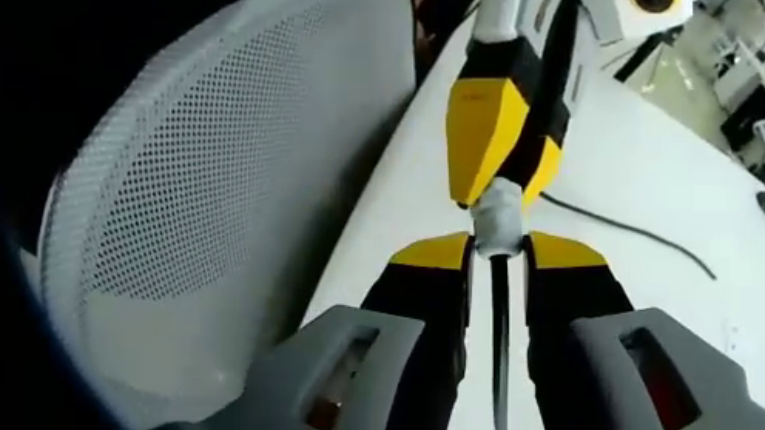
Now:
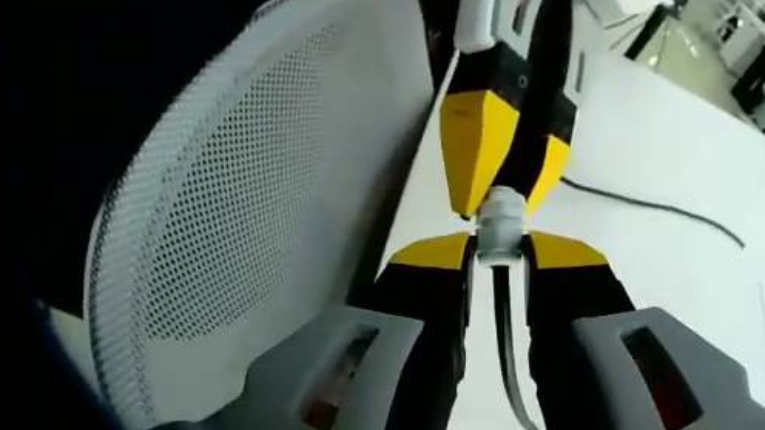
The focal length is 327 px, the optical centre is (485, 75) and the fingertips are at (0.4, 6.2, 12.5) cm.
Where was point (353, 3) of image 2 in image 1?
out of view
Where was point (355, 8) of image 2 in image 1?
out of view
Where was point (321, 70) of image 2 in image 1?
[307, 46]
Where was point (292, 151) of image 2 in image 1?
[265, 123]
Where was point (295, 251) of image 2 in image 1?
[254, 227]
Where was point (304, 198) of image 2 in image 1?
[270, 172]
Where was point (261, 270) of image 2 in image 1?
[214, 241]
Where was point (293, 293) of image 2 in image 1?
[247, 271]
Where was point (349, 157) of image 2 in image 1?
[320, 139]
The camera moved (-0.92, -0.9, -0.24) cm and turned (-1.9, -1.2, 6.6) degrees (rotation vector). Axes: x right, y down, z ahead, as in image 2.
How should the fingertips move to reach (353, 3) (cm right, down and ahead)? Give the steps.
In image 1: out of view, so can't triangulate
Depth ~ 23.1 cm
Right of the camera ~ -10.1 cm
Down from the camera ~ -5.5 cm
From the fingertips = (right, down, depth) - fingertips = (-10.1, -5.5, 23.1) - (0.4, 6.2, 12.5) = (-10.5, -11.7, 10.6) cm
Between the fingers? no
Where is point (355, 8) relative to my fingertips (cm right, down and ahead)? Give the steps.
In image 1: out of view, so can't triangulate
Depth ~ 23.4 cm
Right of the camera ~ -10.0 cm
Down from the camera ~ -5.2 cm
From the fingertips = (right, down, depth) - fingertips = (-10.0, -5.2, 23.4) - (0.4, 6.2, 12.5) = (-10.4, -11.4, 10.9) cm
Between the fingers? no
